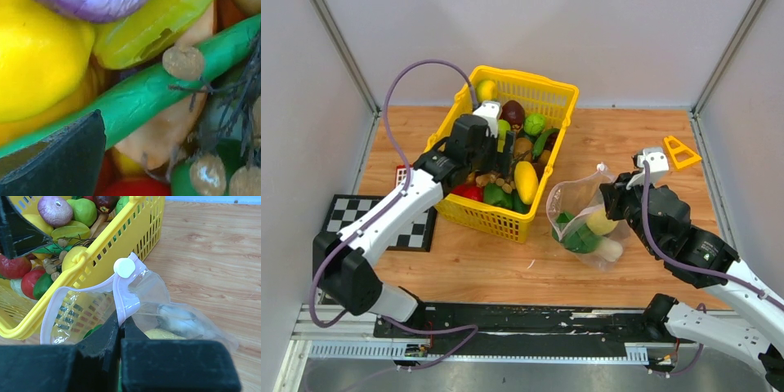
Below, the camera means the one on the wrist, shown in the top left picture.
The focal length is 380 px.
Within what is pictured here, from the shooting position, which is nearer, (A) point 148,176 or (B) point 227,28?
(B) point 227,28

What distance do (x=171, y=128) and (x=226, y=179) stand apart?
0.191ft

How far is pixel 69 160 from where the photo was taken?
12.0 cm

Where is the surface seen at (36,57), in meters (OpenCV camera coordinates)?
(-0.043, -0.019, 0.194)

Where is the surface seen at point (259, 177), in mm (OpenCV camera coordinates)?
(68, 42, 195)

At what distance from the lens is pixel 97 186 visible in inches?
10.34

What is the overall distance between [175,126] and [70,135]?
13.8 centimetres

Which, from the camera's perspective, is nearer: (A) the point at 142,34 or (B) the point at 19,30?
(B) the point at 19,30

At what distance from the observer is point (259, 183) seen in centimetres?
19.4

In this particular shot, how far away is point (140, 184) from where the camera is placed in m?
0.258

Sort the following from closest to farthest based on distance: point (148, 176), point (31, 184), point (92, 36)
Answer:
point (31, 184) → point (92, 36) → point (148, 176)

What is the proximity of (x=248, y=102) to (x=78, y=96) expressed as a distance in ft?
0.311

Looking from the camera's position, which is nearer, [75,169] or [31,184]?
[31,184]

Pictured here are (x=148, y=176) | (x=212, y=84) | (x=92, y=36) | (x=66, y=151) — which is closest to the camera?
(x=66, y=151)

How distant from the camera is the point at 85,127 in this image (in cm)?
13.4

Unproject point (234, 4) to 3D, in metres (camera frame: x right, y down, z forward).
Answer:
(0.072, -0.065, 0.256)

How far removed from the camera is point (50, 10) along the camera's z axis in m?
0.183

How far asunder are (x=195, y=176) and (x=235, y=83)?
58 mm

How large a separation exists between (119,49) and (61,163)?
11.6cm

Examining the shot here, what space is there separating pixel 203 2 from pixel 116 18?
0.062 meters

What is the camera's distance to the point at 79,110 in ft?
0.724

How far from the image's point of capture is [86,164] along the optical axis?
0.136 m

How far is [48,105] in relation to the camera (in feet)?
0.693
